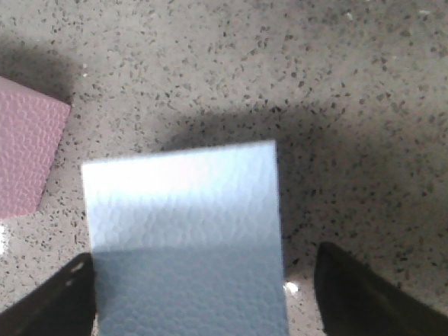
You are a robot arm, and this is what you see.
### Measured horizontally, which is nearer the left border of the photo: the purple matte foam cube at column 12, row 123 or the pale blue block at column 185, row 235?
the purple matte foam cube

### If the pale blue block at column 185, row 235 were pulled directly toward the purple matte foam cube at column 12, row 123, would it move to the right or left in the image?
left

### Which is safer from a crop that removes the top part of the photo, the pale blue block at column 185, row 235 or the purple matte foam cube at column 12, row 123?
the pale blue block

